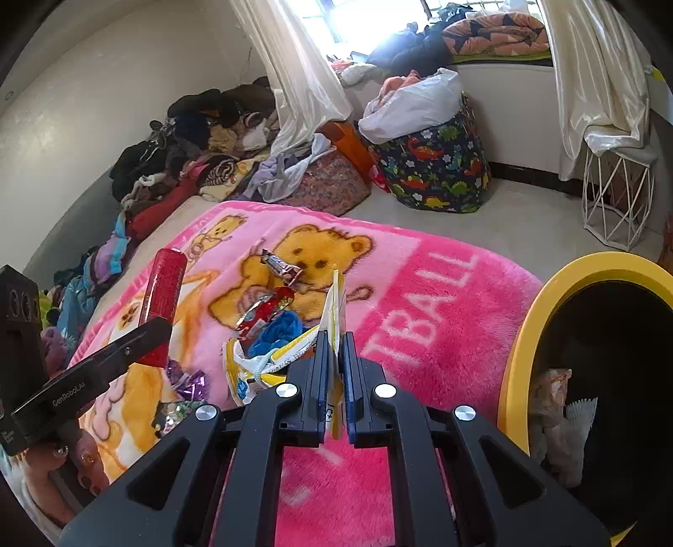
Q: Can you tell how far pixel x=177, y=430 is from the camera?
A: 5.4 centimetres.
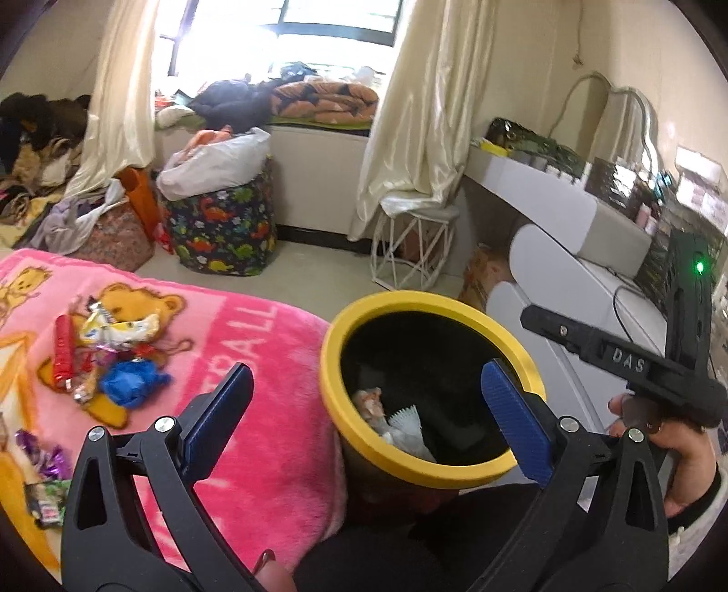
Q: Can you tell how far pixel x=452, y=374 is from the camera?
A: 41.5 centimetres.
